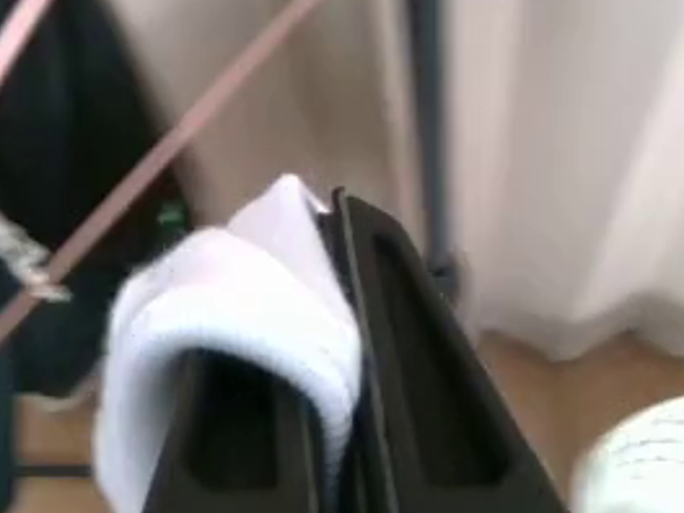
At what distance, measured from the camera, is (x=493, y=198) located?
94.3cm

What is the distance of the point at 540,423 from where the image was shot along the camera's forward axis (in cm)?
128.5

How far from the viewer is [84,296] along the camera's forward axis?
0.699 metres

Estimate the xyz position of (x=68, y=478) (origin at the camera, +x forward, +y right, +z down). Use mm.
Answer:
(1357, -455, 371)

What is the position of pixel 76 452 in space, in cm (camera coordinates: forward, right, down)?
(136.3, -44.3, 32.9)

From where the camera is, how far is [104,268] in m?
0.716

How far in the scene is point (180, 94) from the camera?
741mm

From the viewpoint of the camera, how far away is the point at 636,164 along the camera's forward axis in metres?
0.872

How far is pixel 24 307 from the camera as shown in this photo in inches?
24.47

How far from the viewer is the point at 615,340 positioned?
4.217 feet

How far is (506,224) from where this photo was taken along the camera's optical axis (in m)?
0.992
